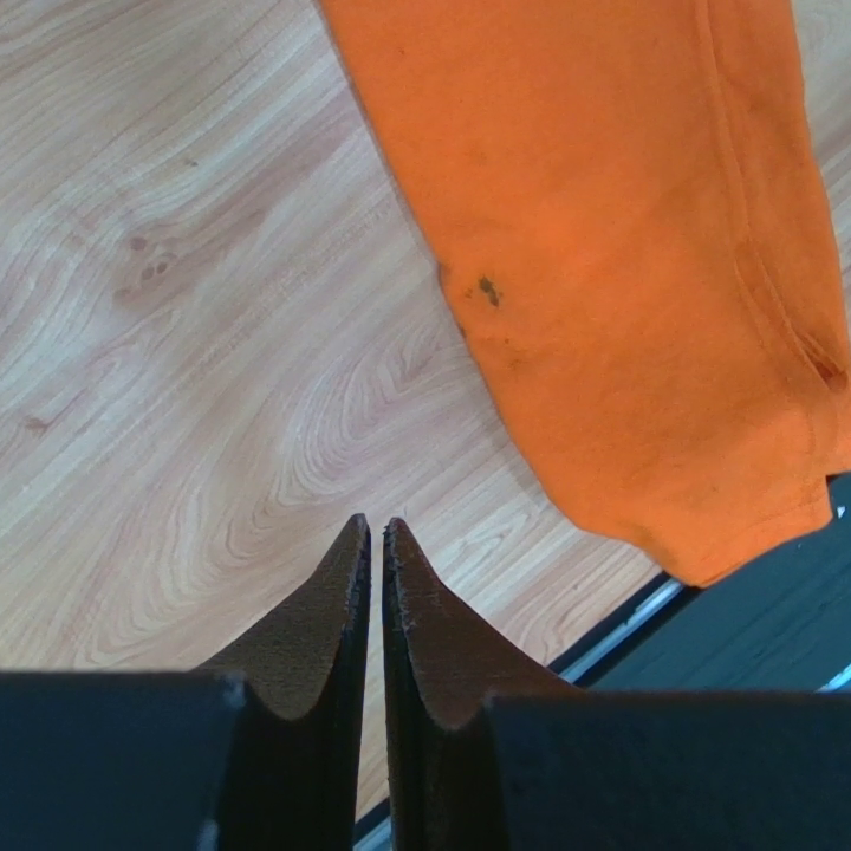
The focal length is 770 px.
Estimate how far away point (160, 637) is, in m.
0.333
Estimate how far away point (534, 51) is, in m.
0.275
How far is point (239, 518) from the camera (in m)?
0.321
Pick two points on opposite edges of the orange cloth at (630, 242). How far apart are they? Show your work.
Physical span ~ 16.7 cm
Endpoints: (456, 317), (814, 163)
Apparent span = sqrt((814 - 456)**2 + (317 - 163)**2) = 390 px
